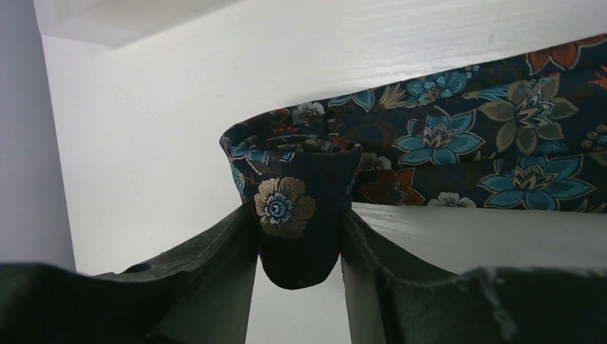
Which one is deeper in the image, the point at (x=263, y=139) or the point at (x=190, y=220)?
A. the point at (x=263, y=139) B. the point at (x=190, y=220)
-> B
Which one is deeper in the image, the point at (x=346, y=222) or the point at (x=127, y=260)?
A. the point at (x=127, y=260) B. the point at (x=346, y=222)
-> A
Which one is deeper in the image, the point at (x=421, y=275) or the point at (x=24, y=242)?
A. the point at (x=421, y=275) B. the point at (x=24, y=242)
-> B
What is the depth value of the point at (x=304, y=208)?
A. 8.1 inches B. 4.6 inches C. 14.3 inches
-> B
How far is the point at (x=304, y=208) away from the point at (x=421, y=275)?
A. 2.2 inches B. 3.2 inches C. 1.6 inches
-> A
What's the as-the-crow-flies distance from the point at (x=127, y=260) to the point at (x=24, y=242)?
A. 13.4 inches B. 5.9 inches C. 8.9 inches D. 20.1 inches
-> C
